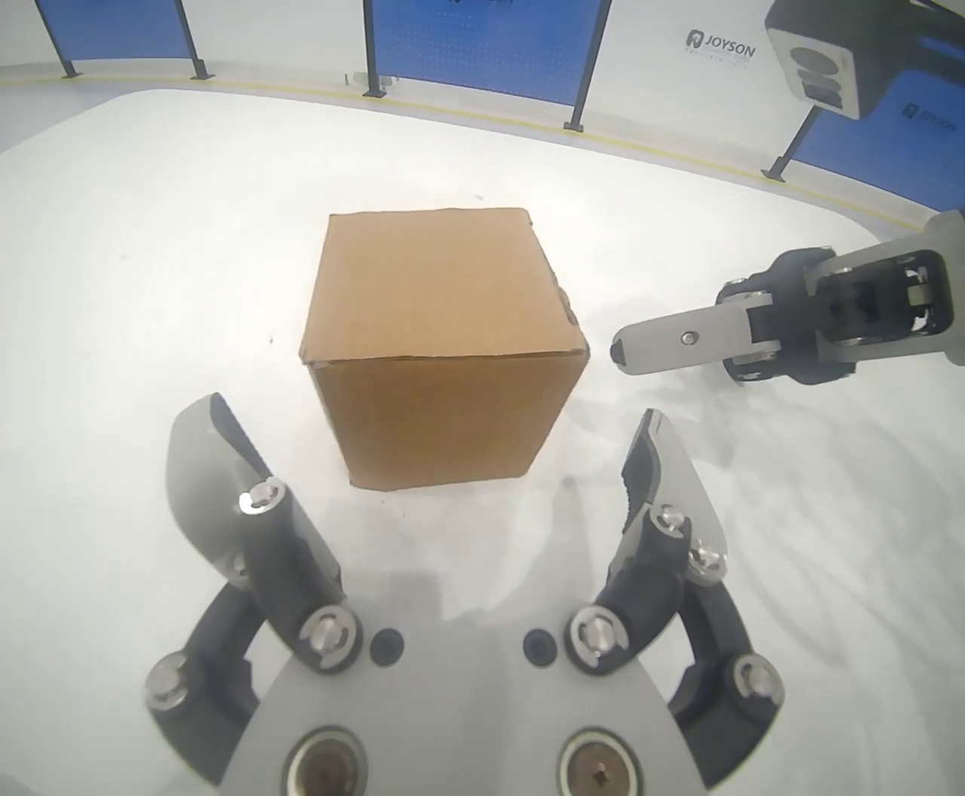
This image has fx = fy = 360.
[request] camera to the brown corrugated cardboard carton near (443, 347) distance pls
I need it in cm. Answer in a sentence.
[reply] Relative to the camera, the brown corrugated cardboard carton near (443, 347) sits at a depth of 10.0 cm.
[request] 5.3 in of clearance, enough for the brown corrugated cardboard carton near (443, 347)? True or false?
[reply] true
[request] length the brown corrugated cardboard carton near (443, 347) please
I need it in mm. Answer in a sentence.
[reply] At full length, the brown corrugated cardboard carton near (443, 347) measures close to 110 mm.
